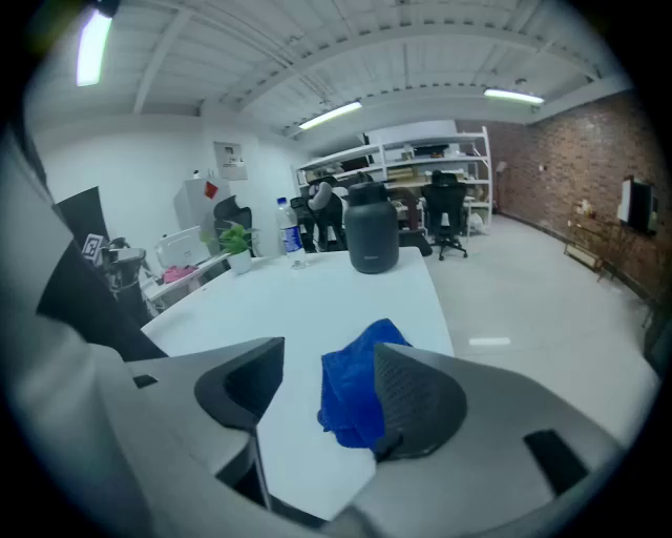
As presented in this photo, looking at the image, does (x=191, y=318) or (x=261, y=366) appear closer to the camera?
(x=261, y=366)

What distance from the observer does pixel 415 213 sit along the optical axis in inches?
13.80

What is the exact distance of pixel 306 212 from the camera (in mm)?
2726

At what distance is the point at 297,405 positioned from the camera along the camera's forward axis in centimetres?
14.4

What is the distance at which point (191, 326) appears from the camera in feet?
1.020

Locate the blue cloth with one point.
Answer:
(357,394)

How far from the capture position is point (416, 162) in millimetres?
2434

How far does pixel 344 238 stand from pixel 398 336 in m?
1.537

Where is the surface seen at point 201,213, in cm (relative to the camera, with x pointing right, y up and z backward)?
(-132.8, 49.3, -127.4)

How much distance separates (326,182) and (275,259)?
1047 mm

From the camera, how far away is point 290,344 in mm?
236

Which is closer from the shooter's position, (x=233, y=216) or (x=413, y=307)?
(x=413, y=307)

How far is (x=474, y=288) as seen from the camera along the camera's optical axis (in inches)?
51.88

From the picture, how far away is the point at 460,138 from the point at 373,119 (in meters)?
1.920

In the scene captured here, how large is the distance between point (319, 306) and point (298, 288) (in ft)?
0.357

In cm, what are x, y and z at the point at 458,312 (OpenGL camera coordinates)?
(108.0, -43.0, -113.0)

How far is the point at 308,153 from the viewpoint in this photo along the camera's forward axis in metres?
3.969

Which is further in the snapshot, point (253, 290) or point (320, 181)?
point (320, 181)
